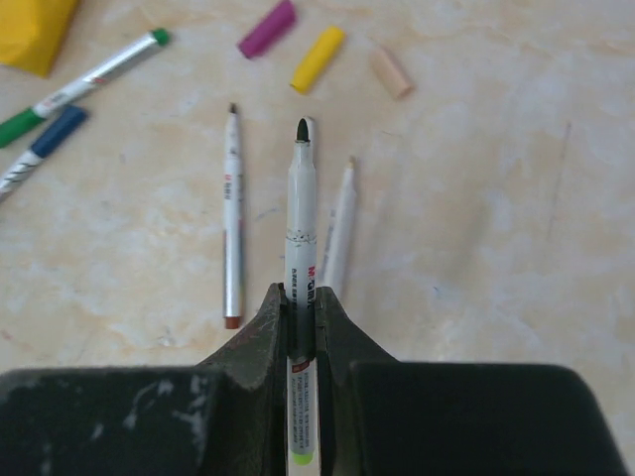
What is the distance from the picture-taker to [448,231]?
0.720 ft

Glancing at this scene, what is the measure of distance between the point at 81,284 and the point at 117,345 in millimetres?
47

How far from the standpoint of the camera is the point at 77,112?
246mm

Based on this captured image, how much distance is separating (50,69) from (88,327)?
6.92 inches

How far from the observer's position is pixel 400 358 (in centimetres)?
21.9

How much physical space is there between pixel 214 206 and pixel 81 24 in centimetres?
16.0

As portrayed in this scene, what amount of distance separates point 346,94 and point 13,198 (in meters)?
0.233

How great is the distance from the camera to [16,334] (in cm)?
25.4

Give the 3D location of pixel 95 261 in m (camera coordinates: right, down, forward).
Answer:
(-0.143, 0.013, 0.249)

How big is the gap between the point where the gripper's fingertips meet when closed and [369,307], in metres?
0.083

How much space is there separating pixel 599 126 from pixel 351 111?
5.40 inches

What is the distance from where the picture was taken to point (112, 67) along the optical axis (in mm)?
248

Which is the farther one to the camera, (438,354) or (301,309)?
(438,354)

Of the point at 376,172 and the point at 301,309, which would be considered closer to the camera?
the point at 301,309

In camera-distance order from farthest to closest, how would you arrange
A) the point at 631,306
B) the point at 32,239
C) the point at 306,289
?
the point at 32,239
the point at 631,306
the point at 306,289

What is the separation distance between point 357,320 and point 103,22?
0.846 feet

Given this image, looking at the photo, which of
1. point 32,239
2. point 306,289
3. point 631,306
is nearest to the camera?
point 306,289

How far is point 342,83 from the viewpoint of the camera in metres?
0.233

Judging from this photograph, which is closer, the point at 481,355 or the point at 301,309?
the point at 301,309

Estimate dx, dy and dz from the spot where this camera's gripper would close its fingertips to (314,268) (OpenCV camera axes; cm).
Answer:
(0.3, -1.1, -2.1)

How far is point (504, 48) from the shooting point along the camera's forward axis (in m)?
0.221

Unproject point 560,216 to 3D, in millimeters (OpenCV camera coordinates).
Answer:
(133, -14, 212)

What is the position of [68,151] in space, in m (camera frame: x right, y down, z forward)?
(-0.166, -0.060, 0.256)

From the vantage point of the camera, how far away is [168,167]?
0.246m

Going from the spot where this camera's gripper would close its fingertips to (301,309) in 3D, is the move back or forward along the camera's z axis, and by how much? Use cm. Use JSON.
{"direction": "back", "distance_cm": 1.9}

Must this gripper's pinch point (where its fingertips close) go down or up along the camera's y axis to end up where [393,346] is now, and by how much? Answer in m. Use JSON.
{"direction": "down", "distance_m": 0.039}

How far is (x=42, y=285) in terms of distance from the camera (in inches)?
9.97
